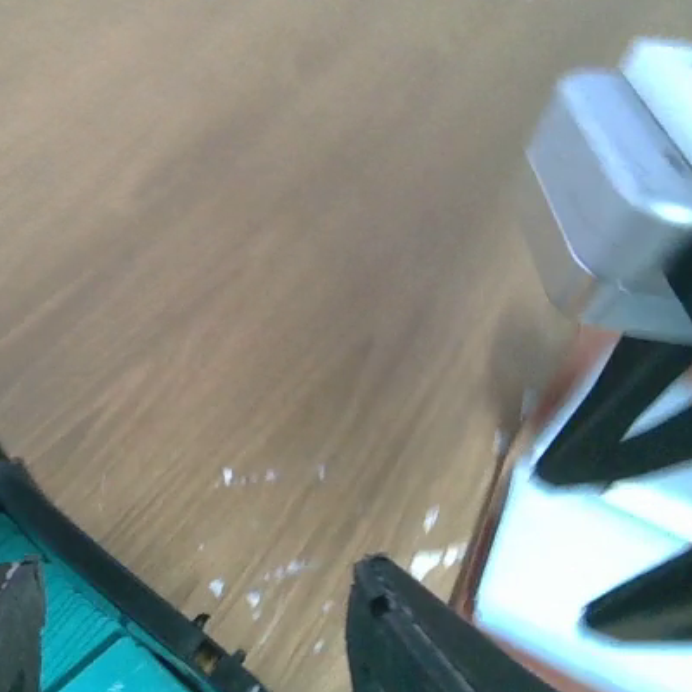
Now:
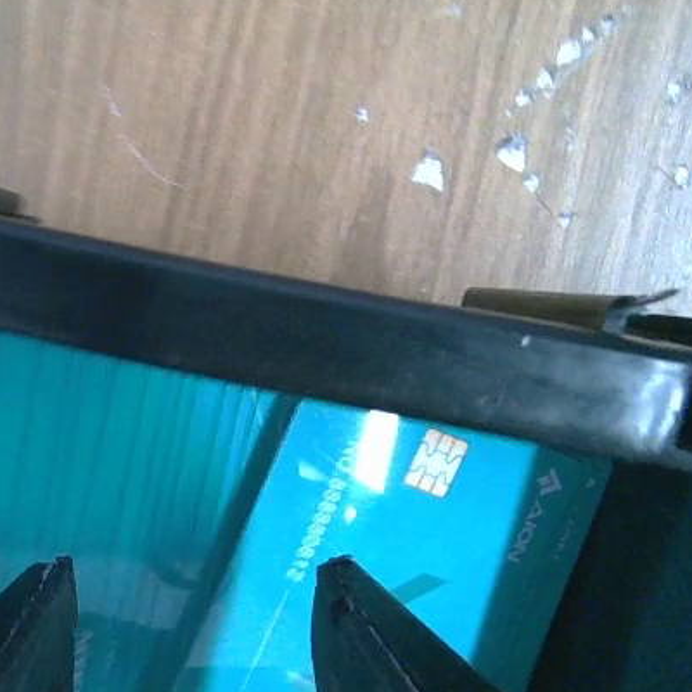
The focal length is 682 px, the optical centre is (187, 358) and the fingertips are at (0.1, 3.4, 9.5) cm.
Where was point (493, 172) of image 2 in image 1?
[243, 601]
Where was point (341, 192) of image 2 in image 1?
[176, 574]
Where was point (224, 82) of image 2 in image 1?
[152, 502]
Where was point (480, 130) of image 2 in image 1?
[245, 579]
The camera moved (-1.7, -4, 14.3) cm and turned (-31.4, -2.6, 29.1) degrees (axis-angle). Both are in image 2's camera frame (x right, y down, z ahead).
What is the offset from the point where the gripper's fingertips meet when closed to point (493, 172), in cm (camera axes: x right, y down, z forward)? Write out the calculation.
In image 1: (243, 601)
Lens distortion: small
Without the rotation = (243, 601) rotated by (31.4, 2.6, -29.1) degrees = (287, 167)
Parallax in x = 287 - 493 = -206 px
Pixels from centre = 287 - 187 = 100 px
Depth = (focal length · move right - pixels from centre · move ahead) / parallax = (682 · (-1.7) - 100 · 14.3) / (-206) = (-1159.4 - 1430) / (-206) = -2589.4 / (-206) = 12.6 cm
Right of the camera = (x - centre x) · depth / focal length = (493 - 187) · 12.6 / 682 = 5.7 cm
Down from the camera = (y - centre y) · depth / focal length = (172 - 358) · 12.6 / 682 = -3.4 cm
From the fingertips = (right, down, depth) - fingertips = (5.7, -3.4, 12.6) - (0.1, 3.4, 9.5) = (5.6, -6.8, 3.1) cm
Between the fingers? no
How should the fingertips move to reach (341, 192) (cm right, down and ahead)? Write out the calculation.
In image 1: (176, 574)
Lens distortion: small
Without the rotation = (176, 574) rotated by (31.4, 2.6, -29.1) degrees = (217, 176)
Parallax in x = 217 - 341 = -124 px
Pixels from centre = 217 - 187 = 30 px
Depth = (focal length · move right - pixels from centre · move ahead) / parallax = (682 · (-1.7) - 30 · 14.3) / (-124) = (-1159.4 - 429) / (-124) = -1588.4 / (-124) = 12.8 cm
Right of the camera = (x - centre x) · depth / focal length = (341 - 187) · 12.8 / 682 = 2.9 cm
Down from the camera = (y - centre y) · depth / focal length = (192 - 358) · 12.8 / 682 = -3.1 cm
From the fingertips = (right, down, depth) - fingertips = (2.9, -3.1, 12.8) - (0.1, 3.4, 9.5) = (2.8, -6.5, 3.3) cm
Between the fingers? no
